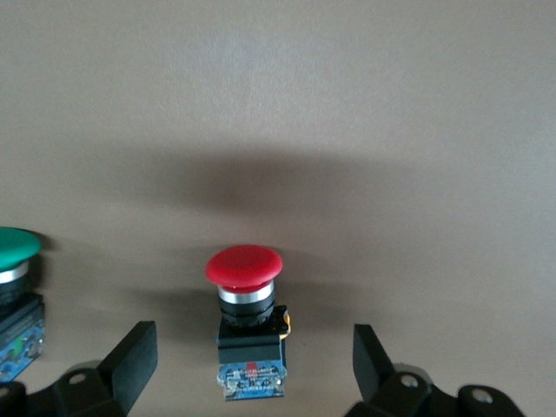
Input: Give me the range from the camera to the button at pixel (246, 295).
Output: 16.2 cm.
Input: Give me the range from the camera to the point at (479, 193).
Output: 18.3 cm.
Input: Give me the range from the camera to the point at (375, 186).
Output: 18.1 cm.
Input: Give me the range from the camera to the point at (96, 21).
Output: 15.8 cm.
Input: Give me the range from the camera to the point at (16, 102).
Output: 16.6 cm.
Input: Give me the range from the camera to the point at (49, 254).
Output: 18.5 cm.
